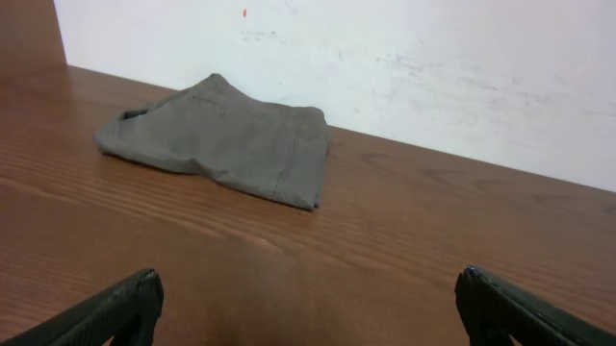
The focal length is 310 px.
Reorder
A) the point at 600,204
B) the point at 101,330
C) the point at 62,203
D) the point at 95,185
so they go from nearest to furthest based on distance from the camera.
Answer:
the point at 101,330
the point at 62,203
the point at 95,185
the point at 600,204

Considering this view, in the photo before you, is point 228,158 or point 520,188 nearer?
point 228,158

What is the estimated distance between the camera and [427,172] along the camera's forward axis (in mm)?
525

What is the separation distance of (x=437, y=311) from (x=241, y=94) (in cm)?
44.2

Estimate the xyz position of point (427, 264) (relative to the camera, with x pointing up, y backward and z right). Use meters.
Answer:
(-0.101, -0.344, 0.130)

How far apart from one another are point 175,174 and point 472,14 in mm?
491

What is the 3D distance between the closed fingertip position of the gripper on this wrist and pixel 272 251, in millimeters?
230

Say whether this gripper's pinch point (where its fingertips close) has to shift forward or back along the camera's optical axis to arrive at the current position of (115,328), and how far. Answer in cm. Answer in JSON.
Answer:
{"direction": "back", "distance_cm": 2.1}

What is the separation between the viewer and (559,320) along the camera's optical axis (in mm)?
64

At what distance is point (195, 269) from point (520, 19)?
0.566 m

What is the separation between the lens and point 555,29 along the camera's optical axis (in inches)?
18.62

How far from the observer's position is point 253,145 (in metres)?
0.426

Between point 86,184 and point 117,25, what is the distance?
35.0cm

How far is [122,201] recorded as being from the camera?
335mm

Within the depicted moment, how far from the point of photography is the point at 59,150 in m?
0.385

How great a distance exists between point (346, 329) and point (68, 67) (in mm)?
689

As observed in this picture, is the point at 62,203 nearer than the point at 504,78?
Yes

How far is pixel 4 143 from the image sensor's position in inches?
14.77

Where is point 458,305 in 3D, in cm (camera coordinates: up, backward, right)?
(-4.0, -9.5, 4.5)

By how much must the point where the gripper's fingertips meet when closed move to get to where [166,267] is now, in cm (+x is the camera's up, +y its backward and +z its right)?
(-5.0, -18.3, -12.8)

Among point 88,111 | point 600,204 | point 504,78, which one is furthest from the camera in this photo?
point 600,204

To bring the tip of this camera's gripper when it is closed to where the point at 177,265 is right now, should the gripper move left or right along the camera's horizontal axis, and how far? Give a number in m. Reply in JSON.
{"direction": "left", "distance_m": 0.119}

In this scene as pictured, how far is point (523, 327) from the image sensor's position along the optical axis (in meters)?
0.066

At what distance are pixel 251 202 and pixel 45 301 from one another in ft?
0.661

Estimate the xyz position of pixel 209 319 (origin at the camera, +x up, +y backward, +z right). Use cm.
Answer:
(-11.6, -24.6, -8.0)

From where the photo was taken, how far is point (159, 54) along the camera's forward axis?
22.17 inches

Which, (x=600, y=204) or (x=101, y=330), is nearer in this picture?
(x=101, y=330)
